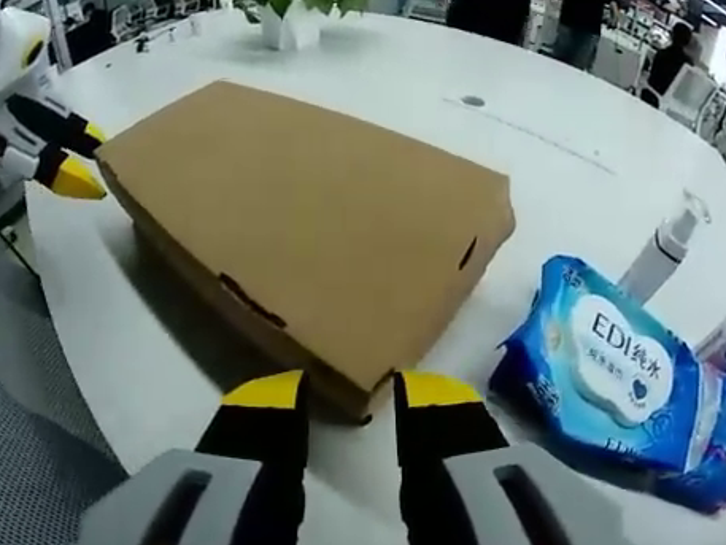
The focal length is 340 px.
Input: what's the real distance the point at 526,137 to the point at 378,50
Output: That's roughly 42.5 cm.
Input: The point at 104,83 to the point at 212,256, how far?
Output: 93.5 cm
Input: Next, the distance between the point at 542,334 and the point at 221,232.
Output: ~18.7 cm
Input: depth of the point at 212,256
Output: About 14.5 cm from the camera.
